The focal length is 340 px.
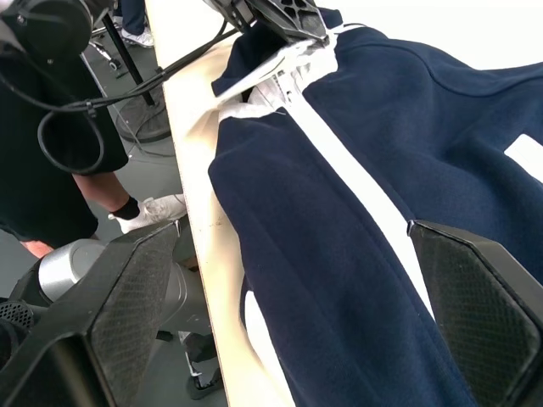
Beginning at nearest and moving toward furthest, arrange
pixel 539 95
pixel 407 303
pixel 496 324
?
pixel 496 324 < pixel 407 303 < pixel 539 95

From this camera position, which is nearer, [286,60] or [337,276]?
[337,276]

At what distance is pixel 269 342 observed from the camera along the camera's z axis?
15.7 centimetres

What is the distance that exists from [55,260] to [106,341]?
38.4cm

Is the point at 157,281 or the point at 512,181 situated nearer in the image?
the point at 157,281

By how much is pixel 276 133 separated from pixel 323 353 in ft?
0.462

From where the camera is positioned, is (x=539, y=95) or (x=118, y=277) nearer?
(x=118, y=277)

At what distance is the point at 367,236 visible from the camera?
0.548 ft

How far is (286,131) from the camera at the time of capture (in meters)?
0.227

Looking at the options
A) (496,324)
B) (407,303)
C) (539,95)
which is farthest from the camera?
(539,95)

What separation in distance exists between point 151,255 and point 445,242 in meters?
0.073

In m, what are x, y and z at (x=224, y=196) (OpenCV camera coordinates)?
(-0.025, -0.004, 0.202)

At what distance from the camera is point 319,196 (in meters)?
0.187

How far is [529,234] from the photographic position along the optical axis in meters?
0.156

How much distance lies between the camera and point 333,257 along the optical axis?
0.167 meters

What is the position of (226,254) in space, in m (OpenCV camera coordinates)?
(-0.025, 0.032, 0.210)

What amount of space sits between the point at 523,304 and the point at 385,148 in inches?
5.99

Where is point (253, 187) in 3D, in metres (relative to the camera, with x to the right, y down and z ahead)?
(-0.008, -0.009, 0.200)

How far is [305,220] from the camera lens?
0.593 feet

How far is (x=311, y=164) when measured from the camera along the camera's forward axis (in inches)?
8.02

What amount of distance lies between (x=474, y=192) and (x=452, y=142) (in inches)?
1.79

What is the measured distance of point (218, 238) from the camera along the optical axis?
0.717 ft

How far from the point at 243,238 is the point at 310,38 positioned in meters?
0.151
